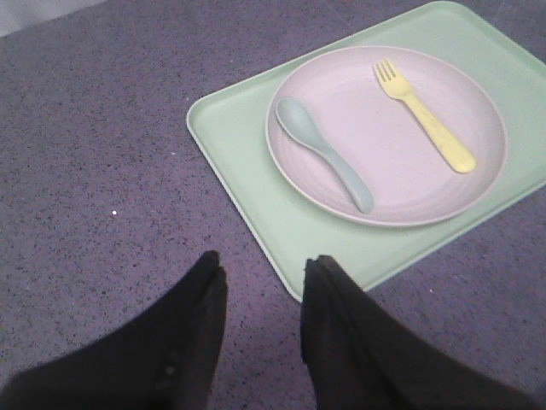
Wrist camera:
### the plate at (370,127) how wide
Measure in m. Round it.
0.22 m

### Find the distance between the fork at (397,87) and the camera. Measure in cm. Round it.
45 cm

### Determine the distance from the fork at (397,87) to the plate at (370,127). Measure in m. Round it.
0.06 m

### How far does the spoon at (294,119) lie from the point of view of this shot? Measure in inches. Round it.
17 in

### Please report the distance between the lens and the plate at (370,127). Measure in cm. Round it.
43 cm

